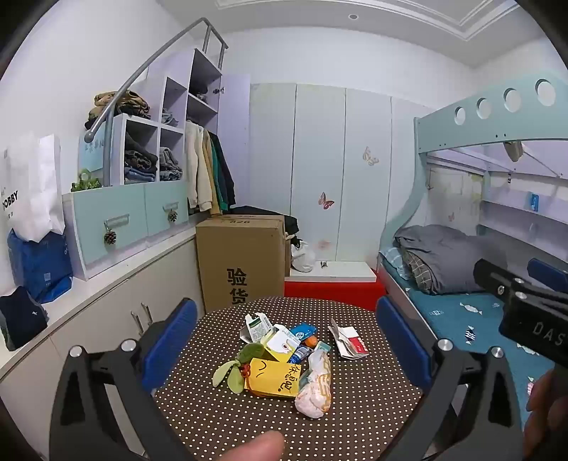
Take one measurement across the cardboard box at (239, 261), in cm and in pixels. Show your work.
Actual span ≈ 46.3 cm
Endpoints: (199, 265), (285, 257)
Span in the image = √((285 − 199)² + (265 − 257)²) = 86 px
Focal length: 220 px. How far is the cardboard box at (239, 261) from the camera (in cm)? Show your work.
Distance = focal length × actual span ÷ span in the image = 220 × 46.3 ÷ 86 = 118.4 cm
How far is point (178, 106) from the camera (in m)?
1.009
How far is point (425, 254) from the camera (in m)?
1.208
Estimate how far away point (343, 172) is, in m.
1.615
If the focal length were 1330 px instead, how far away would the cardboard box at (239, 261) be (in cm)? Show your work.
Distance = focal length × actual span ÷ span in the image = 1330 × 46.3 ÷ 86 = 716.0 cm
